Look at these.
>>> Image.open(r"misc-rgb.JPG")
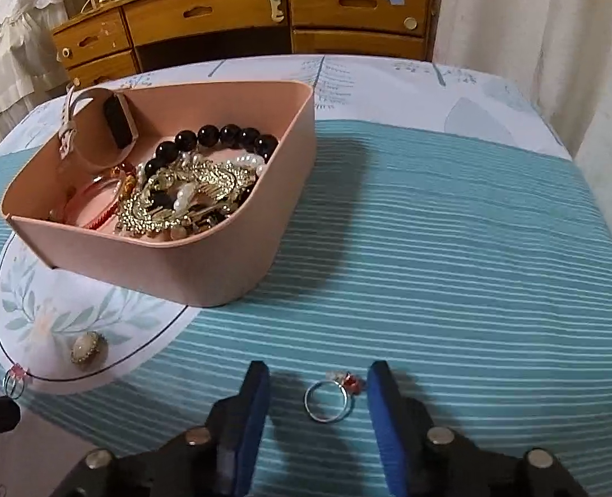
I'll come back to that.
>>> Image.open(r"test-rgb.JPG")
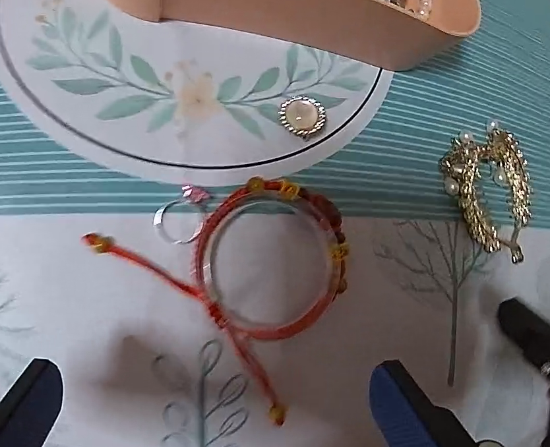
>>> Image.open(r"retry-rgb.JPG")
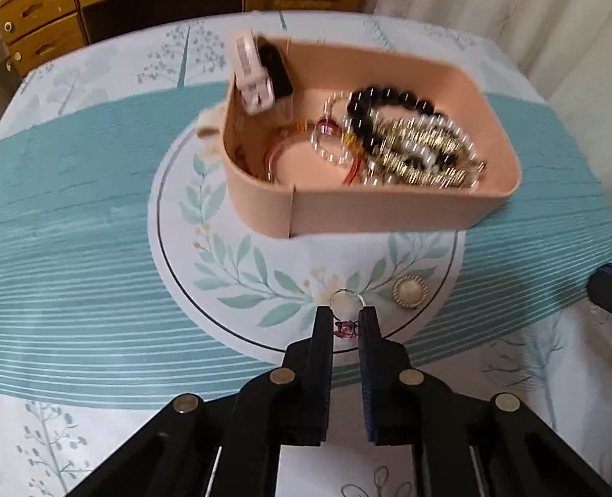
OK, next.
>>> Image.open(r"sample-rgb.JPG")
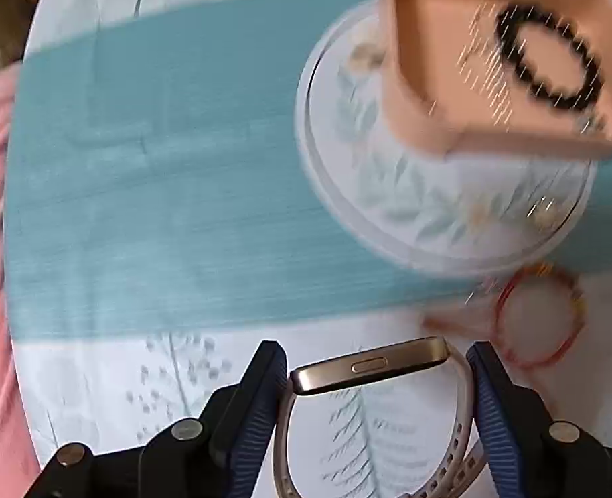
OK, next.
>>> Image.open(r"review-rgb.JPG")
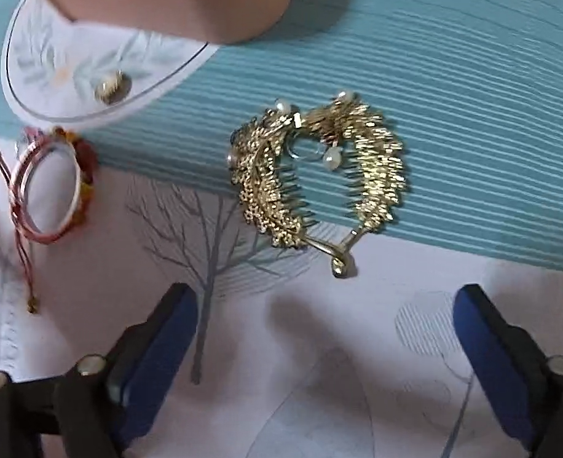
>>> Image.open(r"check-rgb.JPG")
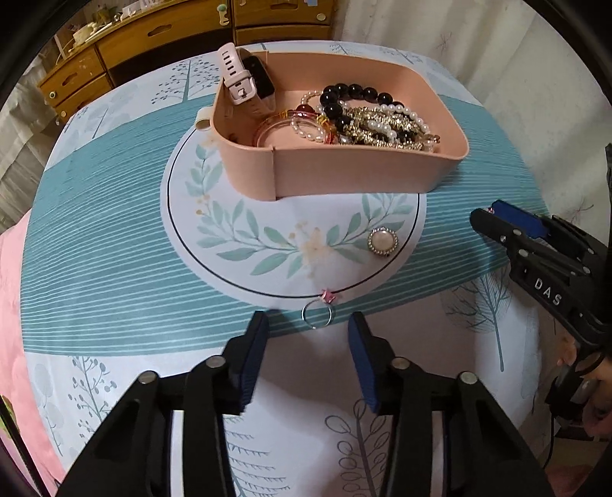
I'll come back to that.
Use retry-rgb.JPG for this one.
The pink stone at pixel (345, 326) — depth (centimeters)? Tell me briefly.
That's 15.0cm.
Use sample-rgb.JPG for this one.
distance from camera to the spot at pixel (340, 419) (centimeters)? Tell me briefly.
The depth is 21.9cm.
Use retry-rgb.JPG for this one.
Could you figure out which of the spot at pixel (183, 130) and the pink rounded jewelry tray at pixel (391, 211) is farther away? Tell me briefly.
The spot at pixel (183, 130), by depth.
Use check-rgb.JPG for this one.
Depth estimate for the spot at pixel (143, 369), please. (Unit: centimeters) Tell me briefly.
Approximately 11.2cm.
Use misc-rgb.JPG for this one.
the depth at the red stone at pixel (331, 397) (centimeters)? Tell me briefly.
Estimated at 12.1cm.
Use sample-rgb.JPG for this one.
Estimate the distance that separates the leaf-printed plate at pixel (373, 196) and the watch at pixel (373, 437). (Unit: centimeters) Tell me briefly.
About 13.9cm apart.
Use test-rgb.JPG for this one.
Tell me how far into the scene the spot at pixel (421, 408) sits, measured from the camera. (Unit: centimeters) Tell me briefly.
8.6cm or so.
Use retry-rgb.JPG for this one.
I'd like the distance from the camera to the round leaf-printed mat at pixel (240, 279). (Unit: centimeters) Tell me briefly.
Somewhere near 16.2cm.
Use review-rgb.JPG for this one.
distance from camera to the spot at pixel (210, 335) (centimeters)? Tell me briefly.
Roughly 15.8cm.
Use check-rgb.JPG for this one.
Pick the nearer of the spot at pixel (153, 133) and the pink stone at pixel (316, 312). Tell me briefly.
the pink stone at pixel (316, 312)
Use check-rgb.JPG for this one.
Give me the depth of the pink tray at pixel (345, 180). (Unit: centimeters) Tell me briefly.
About 13.9cm.
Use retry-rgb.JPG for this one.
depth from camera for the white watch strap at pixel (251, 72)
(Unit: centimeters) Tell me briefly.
About 15.3cm from the camera.
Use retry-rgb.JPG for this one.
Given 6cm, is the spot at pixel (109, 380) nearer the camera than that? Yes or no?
No.
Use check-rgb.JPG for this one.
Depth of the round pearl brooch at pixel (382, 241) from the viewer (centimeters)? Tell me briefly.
Around 14.5cm.
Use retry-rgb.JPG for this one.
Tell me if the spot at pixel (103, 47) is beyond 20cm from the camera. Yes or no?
Yes.
